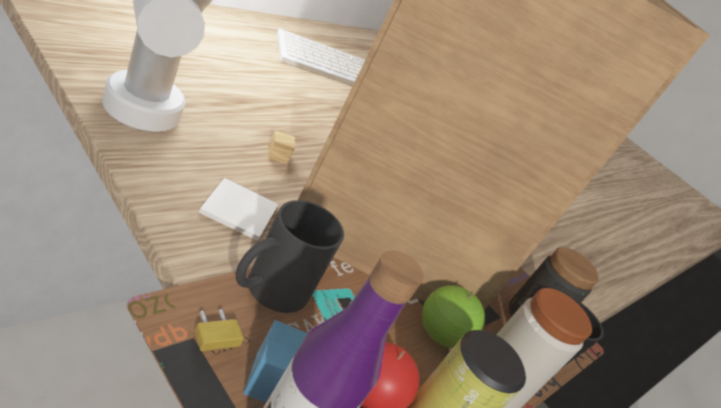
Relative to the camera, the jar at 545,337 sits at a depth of 56 cm.
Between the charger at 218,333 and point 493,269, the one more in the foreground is the charger at 218,333.
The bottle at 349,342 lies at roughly 38 cm from the camera.
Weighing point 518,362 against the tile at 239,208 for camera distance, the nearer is point 518,362.
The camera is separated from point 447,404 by 51 cm.
